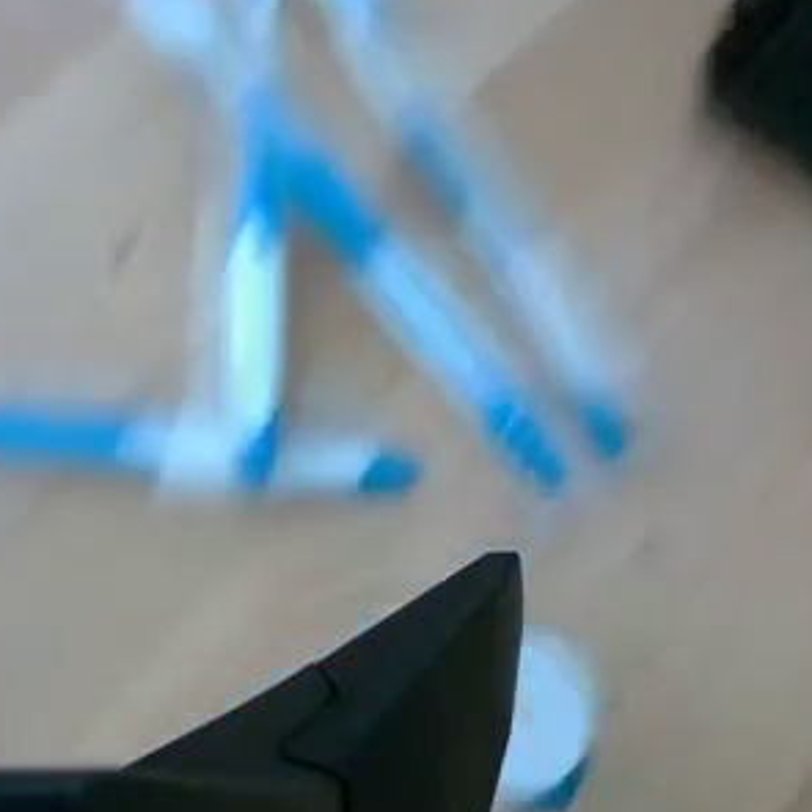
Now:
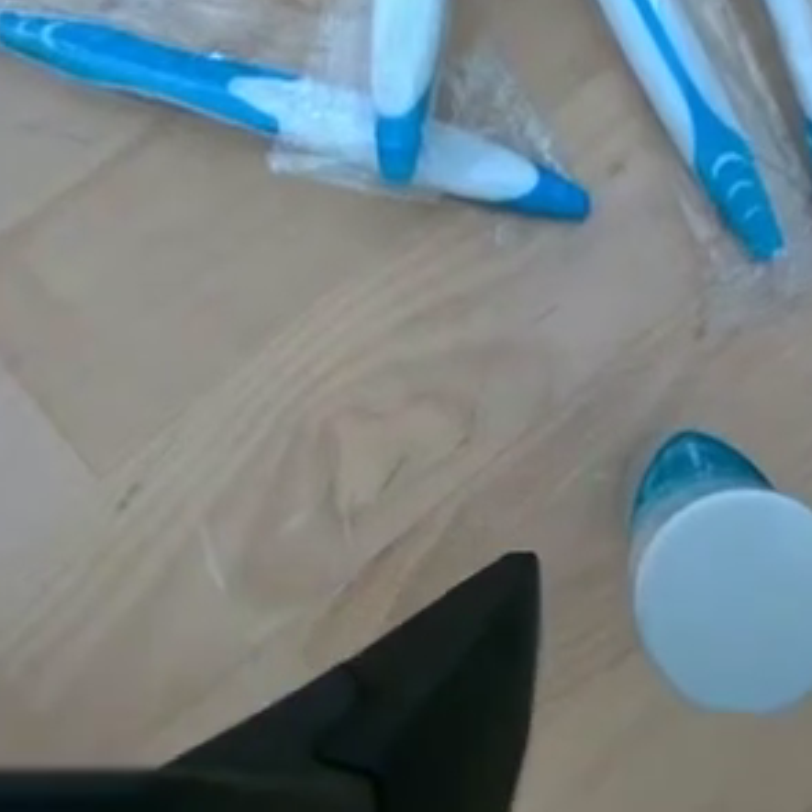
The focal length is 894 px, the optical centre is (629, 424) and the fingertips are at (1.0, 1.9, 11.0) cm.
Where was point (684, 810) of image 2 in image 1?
out of view
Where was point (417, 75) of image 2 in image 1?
[268, 400]
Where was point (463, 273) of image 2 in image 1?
[327, 544]
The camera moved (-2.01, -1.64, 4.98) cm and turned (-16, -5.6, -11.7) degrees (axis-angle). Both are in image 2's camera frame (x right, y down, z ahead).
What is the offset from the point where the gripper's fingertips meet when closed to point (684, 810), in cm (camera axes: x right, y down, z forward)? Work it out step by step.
In image 1: out of view, so can't triangulate
Depth ≈ 18.5 cm
Right of the camera = (x - centre x) × depth / focal length = (684 - 629) × 18.5 / 894 = 1.1 cm
Down from the camera = (y - centre y) × depth / focal length = (810 - 424) × 18.5 / 894 = 8.0 cm
From the fingertips = (right, down, depth) - fingertips = (1.1, 8.0, 18.5) - (1.0, 1.9, 11.0) = (0.1, 6.1, 7.5) cm
Is that point where the fingertips would close? no
